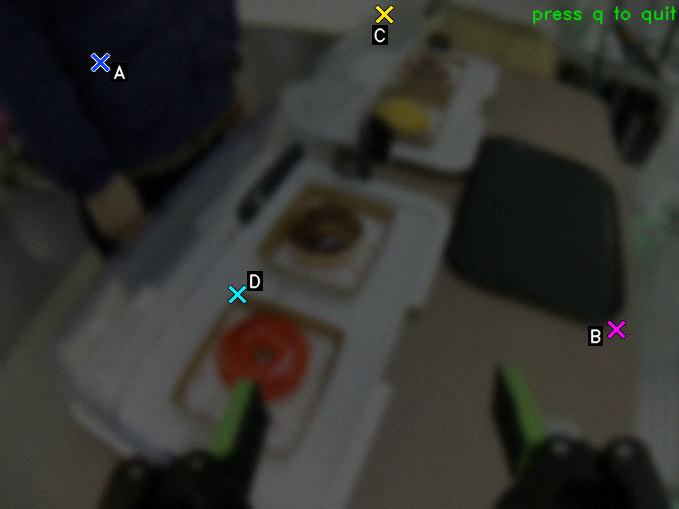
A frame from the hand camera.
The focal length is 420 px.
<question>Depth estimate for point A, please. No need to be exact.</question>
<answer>49 cm</answer>
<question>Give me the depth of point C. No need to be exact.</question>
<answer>63 cm</answer>
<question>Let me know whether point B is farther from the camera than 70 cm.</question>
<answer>No</answer>
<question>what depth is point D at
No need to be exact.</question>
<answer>45 cm</answer>
